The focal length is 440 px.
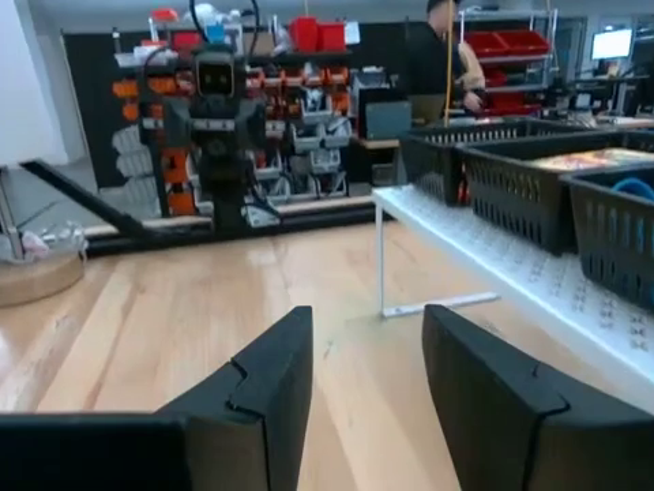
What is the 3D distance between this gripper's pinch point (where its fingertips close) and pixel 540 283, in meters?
0.158

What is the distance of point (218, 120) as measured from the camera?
0.544 metres

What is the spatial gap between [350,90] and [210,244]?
2.001m

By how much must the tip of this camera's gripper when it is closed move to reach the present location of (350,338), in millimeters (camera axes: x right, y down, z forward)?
(14, 75, 336)

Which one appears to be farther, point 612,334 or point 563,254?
point 563,254

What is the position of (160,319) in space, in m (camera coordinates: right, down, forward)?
(-0.192, 0.085, 0.503)

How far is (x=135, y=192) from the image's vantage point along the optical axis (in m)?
3.031

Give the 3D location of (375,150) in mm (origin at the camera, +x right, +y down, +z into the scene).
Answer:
(285, -563, 2631)

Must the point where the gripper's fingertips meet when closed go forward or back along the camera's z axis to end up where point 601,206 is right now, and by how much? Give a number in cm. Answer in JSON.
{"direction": "forward", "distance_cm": 8.5}

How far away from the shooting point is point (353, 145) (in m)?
2.639

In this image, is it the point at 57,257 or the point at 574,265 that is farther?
the point at 57,257

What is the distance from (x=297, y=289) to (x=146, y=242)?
31.4 centimetres

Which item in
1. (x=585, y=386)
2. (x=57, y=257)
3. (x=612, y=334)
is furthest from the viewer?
(x=57, y=257)

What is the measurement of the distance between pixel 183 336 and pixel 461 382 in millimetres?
431

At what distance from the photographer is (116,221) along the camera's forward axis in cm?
70.1

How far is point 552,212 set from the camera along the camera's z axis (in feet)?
0.794

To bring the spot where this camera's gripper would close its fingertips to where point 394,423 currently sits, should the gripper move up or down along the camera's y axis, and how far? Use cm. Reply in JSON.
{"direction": "down", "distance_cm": 11.5}

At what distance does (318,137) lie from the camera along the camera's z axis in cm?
245.4

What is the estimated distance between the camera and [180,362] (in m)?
0.422

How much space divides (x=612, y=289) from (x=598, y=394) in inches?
6.66

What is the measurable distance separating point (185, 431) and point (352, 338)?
41.9 cm

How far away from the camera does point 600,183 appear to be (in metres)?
0.221

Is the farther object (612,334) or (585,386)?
(612,334)

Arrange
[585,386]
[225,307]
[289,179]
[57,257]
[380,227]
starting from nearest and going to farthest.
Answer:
[585,386], [380,227], [225,307], [57,257], [289,179]

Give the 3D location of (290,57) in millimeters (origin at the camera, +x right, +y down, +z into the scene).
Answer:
(-194, -994, 2338)

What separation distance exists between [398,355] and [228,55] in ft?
1.328

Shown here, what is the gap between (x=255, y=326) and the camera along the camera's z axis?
1.569 feet
